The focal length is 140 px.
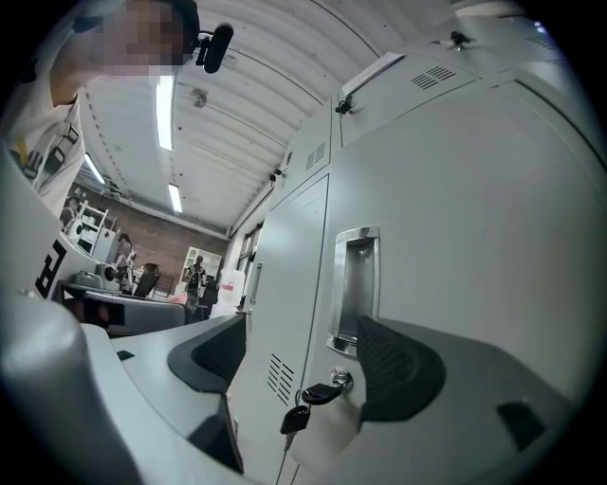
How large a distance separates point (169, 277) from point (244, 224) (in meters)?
2.672

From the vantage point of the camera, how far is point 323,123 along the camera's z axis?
342mm

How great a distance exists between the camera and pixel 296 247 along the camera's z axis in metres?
0.244

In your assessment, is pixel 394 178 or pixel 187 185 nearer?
pixel 394 178

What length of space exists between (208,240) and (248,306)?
457.4 cm

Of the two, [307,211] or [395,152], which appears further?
[307,211]

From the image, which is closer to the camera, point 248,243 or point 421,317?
point 421,317

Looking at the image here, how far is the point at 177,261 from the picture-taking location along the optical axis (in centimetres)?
337.2

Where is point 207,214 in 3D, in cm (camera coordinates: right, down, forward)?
(-264.3, -93.7, 370.3)

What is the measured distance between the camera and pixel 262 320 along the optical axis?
0.864 feet

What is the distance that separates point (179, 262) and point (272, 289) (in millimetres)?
4594

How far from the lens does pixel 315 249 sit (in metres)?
0.200

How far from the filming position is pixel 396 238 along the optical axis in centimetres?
10.8

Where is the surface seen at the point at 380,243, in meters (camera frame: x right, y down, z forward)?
(0.074, -0.003, 0.119)

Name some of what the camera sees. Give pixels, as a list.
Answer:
- brick wall (160, 241)

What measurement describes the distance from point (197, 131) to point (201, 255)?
339.2 centimetres

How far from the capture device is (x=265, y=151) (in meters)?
1.744

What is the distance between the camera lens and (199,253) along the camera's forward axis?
3770 millimetres
